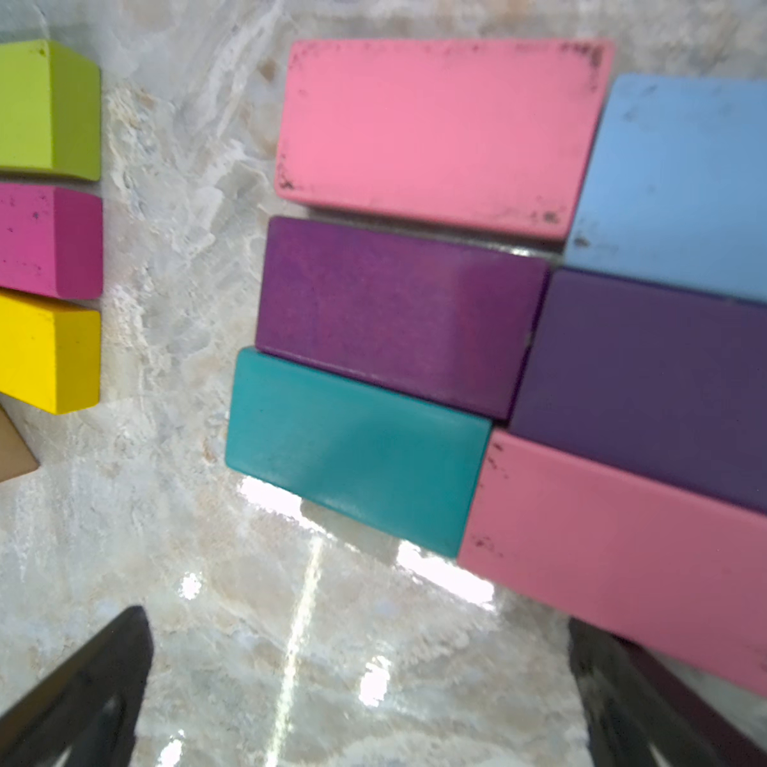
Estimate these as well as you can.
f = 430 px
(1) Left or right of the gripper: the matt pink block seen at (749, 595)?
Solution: right
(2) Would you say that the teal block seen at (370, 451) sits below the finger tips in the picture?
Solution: no
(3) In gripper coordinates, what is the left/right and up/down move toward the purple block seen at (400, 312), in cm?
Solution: right by 0.6, up by 6.0
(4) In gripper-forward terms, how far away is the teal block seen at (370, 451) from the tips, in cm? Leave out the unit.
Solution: 1.7
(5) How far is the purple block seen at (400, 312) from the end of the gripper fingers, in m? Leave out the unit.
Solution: 0.065
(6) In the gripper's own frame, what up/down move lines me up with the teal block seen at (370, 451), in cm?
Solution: up by 3.3
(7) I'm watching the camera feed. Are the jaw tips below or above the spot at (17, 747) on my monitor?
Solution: above
